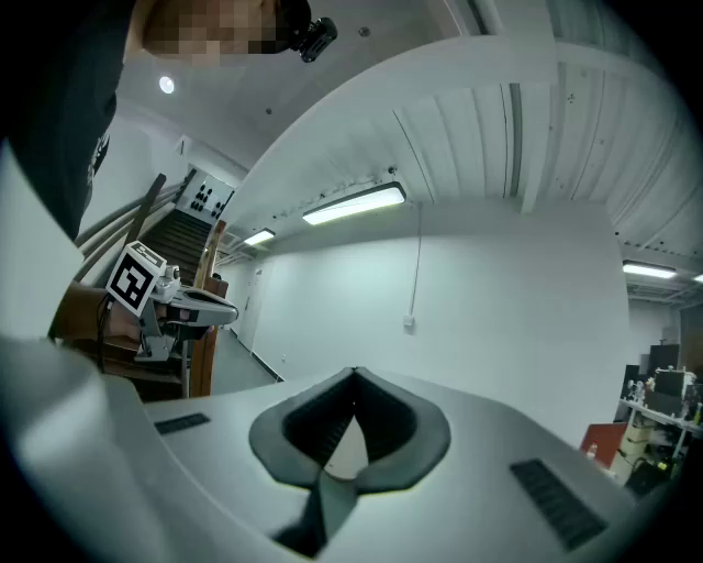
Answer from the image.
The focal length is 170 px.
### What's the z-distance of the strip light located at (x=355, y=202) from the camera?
1.45 m

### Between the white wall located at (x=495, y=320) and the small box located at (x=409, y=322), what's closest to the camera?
the white wall

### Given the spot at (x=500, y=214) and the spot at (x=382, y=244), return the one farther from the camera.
the spot at (x=382, y=244)

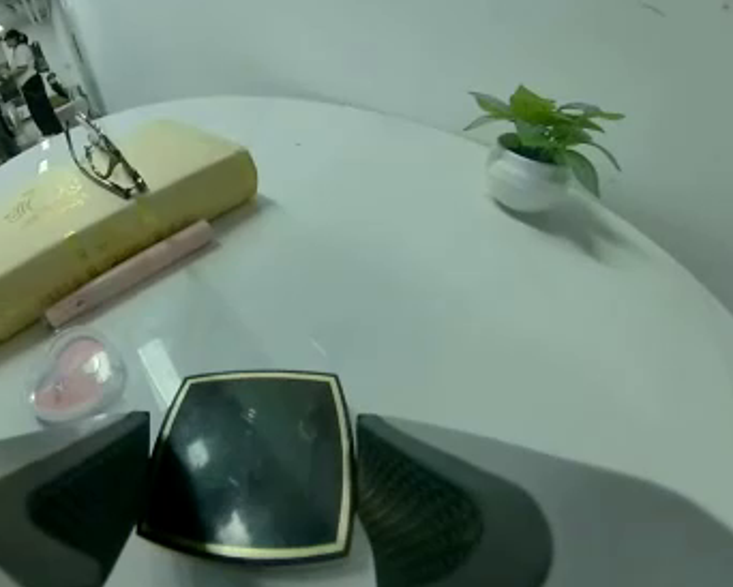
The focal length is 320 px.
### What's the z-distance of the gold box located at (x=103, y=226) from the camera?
0.15 m

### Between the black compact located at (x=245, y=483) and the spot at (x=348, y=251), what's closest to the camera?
the black compact located at (x=245, y=483)

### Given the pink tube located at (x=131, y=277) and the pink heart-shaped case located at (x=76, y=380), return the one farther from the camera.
the pink tube

